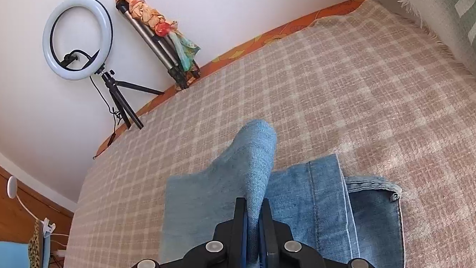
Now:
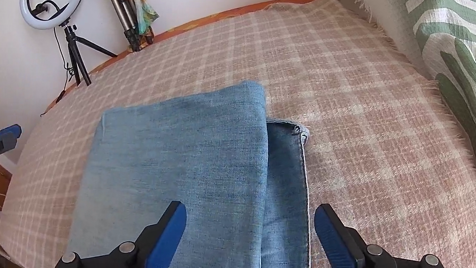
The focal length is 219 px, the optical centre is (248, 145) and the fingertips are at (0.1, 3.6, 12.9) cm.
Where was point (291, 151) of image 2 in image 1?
[390, 217]
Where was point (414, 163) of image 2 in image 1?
out of view
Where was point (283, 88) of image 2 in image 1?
[362, 130]
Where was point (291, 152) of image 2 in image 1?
[389, 219]
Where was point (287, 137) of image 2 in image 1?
[386, 205]
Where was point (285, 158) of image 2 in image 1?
[383, 223]
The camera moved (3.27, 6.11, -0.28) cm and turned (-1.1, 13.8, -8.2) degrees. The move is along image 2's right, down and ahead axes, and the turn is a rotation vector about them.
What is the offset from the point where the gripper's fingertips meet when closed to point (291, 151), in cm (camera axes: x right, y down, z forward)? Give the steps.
Match in image 1: (390, 217)
Lens distortion: too large to triangulate
Depth ≈ 16.7 cm
Right of the camera = (x - centre x) · depth / focal length = (291 - 248) · 16.7 / 219 = 3.3 cm
Down from the camera = (y - centre y) · depth / focal length = (151 - 145) · 16.7 / 219 = 0.5 cm
Offset = (right, down, depth) - fingertips = (3.3, 0.5, 16.7) - (0.1, 3.6, 12.9) = (3.2, -3.1, 3.8) cm
Between the fingers? no
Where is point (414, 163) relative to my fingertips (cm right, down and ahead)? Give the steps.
Match in image 1: out of view, so can't triangulate
Depth ≈ 16.3 cm
Right of the camera ≈ 15.9 cm
Down from the camera ≈ 1.6 cm
Offset = (right, down, depth) - fingertips = (15.9, 1.6, 16.3) - (0.1, 3.6, 12.9) = (15.8, -2.0, 3.4) cm
Between the fingers? no
